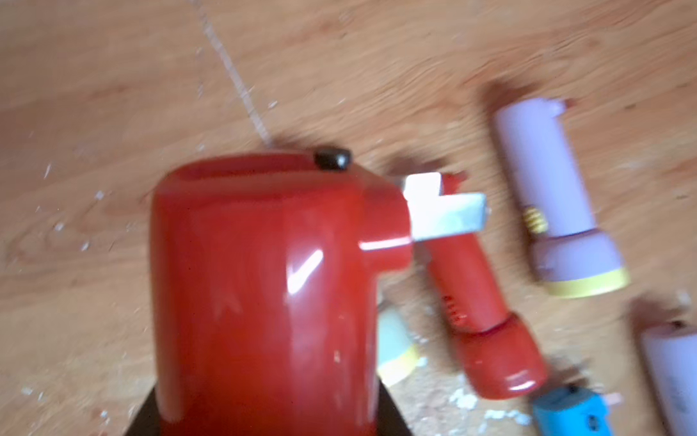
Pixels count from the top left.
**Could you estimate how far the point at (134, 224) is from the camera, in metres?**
0.241 metres

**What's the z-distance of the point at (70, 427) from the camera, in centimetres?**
22.3 centimetres

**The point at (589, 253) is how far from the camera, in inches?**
11.9 inches

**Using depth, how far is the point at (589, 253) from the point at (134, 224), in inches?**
10.9 inches

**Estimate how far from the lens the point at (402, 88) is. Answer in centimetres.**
31.4 centimetres

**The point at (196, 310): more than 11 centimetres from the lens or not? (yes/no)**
no

